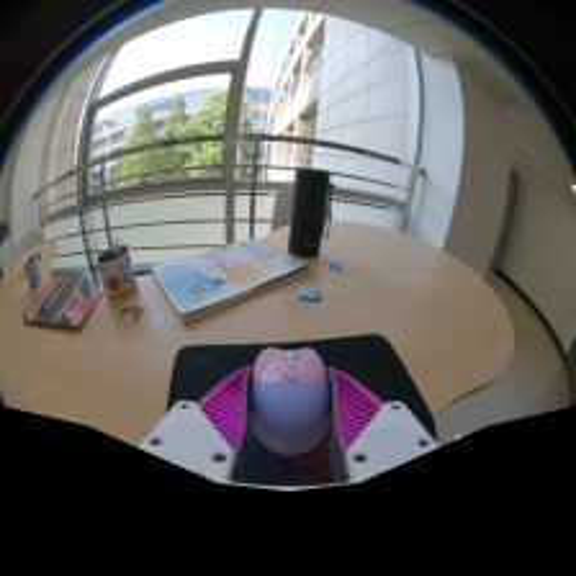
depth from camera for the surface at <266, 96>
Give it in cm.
Roughly 126.5 cm from the viewpoint.
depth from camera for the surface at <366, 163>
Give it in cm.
Roughly 153.7 cm from the viewpoint.
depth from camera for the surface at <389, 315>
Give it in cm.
Roughly 37.4 cm from the viewpoint.
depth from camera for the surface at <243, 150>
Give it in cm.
Roughly 136.4 cm from the viewpoint.
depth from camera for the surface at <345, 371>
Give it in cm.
Roughly 26.3 cm from the viewpoint.
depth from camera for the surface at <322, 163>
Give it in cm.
Roughly 149.5 cm from the viewpoint.
